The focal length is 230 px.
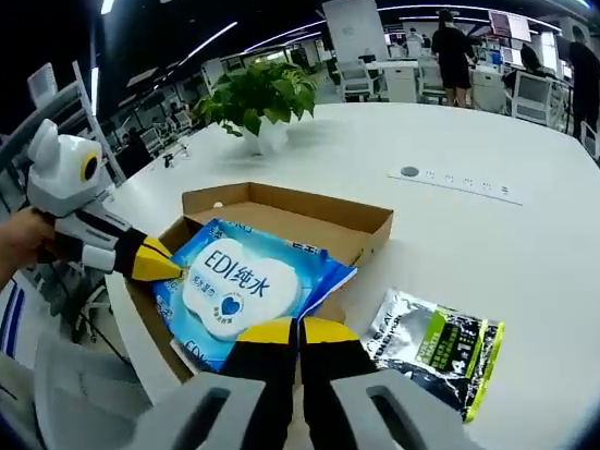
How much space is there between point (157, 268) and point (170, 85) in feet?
23.33

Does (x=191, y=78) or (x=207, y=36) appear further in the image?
(x=191, y=78)

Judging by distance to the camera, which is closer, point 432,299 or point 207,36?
point 432,299

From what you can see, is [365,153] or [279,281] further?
[365,153]

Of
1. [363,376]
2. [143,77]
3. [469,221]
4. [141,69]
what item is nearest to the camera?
[363,376]

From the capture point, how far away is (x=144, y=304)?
0.858ft

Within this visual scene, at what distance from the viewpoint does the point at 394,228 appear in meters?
0.33

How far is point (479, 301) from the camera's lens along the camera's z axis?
0.20 meters

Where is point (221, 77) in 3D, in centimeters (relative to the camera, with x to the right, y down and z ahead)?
(-22.7, -42.6, 53.9)

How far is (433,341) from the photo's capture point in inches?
7.54

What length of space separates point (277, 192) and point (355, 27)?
5659 mm

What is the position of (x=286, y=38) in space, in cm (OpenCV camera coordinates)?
(-33.0, -493.1, 460.8)

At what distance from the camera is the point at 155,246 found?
0.19 meters

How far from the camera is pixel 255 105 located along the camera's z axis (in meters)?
0.56

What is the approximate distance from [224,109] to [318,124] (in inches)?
14.84

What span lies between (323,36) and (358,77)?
304.9cm

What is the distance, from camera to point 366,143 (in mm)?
583

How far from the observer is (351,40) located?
12.992ft

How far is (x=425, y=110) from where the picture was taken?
27.35 inches

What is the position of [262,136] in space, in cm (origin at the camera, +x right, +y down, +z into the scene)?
(-11.3, -27.1, 66.3)

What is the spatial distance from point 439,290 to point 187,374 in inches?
11.53

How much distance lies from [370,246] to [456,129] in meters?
0.58

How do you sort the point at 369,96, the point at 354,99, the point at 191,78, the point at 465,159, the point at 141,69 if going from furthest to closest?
the point at 191,78 → the point at 141,69 → the point at 354,99 → the point at 369,96 → the point at 465,159
